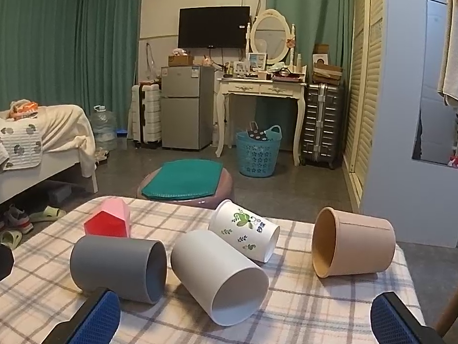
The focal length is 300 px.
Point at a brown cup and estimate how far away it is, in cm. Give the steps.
Location: (349, 242)
Edges: (353, 213), (353, 274)
Apparent span = 274 - 213 = 61 px
Real span ≈ 7.4 cm
Distance from the camera = focal length × real span / apparent span = 300 × 7.4 / 61 = 36.4 cm
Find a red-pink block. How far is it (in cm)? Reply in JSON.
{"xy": [109, 220], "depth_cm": 38.0}
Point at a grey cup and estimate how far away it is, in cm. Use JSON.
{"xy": [128, 267], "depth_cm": 28.5}
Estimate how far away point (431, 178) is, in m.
1.264
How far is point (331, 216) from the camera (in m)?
0.375
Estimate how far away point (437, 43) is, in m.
1.034
